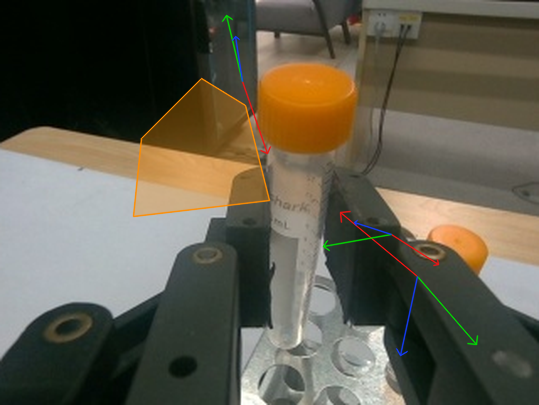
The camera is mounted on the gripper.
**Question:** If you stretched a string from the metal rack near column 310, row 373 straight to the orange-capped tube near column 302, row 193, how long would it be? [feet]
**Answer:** I get 0.3 ft.

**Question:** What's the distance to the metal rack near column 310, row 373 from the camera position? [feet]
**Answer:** Somewhere near 0.5 ft.

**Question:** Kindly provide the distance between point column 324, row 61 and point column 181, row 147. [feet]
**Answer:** The distance is about 6.5 ft.

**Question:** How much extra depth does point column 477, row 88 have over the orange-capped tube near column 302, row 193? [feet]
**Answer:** 3.8 ft, approximately.

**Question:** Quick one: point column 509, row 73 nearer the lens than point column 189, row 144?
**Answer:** yes

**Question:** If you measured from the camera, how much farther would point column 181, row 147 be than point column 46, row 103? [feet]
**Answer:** Around 1.0 ft deeper.

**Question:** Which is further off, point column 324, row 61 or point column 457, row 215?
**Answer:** That's point column 324, row 61.

